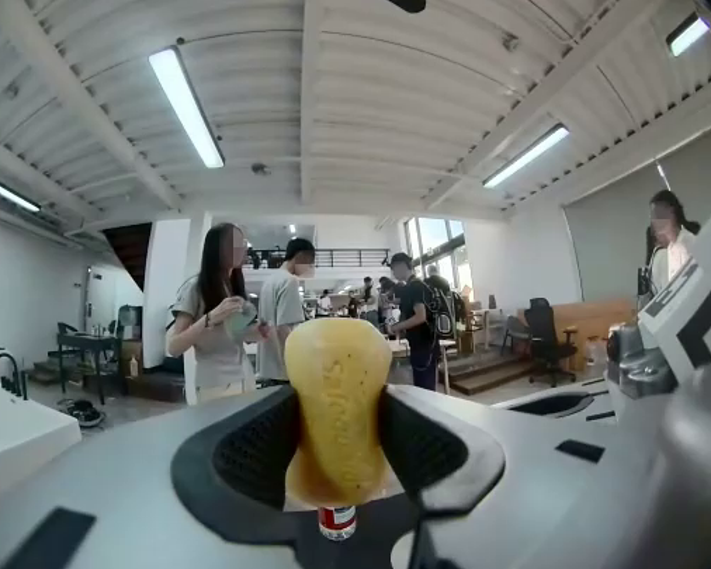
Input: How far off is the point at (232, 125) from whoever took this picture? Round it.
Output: Close to 5 feet.
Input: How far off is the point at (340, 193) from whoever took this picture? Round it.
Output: Somewhere near 10 feet.
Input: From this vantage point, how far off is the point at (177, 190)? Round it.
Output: 8 feet, roughly.
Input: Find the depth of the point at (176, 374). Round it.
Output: Roughly 8 feet.
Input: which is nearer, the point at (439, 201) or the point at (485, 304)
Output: Going with the point at (439, 201).
